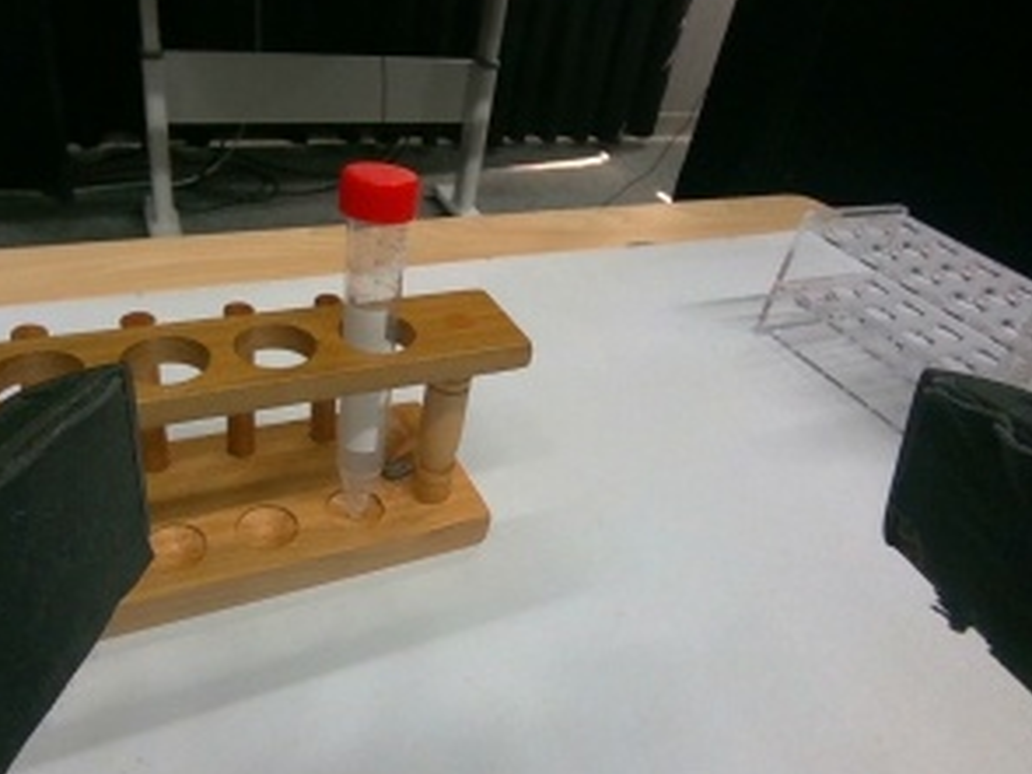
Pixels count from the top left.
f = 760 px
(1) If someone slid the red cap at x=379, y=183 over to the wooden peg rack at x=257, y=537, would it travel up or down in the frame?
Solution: Down.
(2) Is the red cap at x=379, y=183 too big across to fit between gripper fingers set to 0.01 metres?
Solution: Yep.
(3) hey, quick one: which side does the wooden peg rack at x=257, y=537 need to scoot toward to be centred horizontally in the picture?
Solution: Right.
